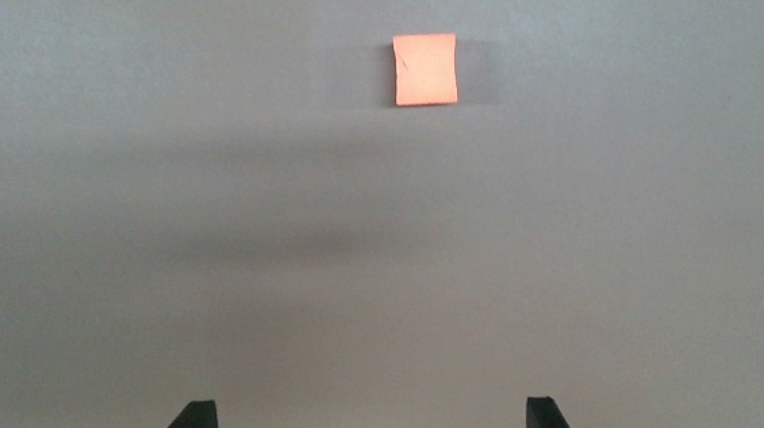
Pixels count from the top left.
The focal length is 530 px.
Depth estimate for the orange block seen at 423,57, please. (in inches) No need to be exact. 20
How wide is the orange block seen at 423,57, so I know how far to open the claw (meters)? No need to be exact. 0.06
